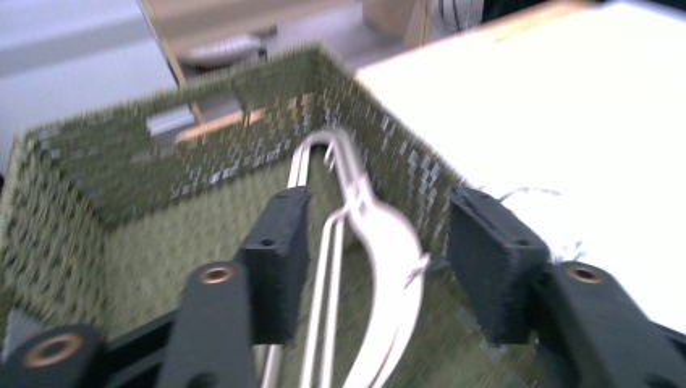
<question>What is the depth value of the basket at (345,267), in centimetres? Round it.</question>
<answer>30 cm</answer>
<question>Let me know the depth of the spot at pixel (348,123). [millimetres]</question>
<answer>326 mm</answer>
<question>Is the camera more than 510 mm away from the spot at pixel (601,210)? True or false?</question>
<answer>false</answer>
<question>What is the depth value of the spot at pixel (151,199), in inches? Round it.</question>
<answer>14 in</answer>
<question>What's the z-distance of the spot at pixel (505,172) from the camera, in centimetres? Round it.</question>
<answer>36 cm</answer>
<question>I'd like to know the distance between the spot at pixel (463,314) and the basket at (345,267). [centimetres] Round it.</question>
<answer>10 cm</answer>
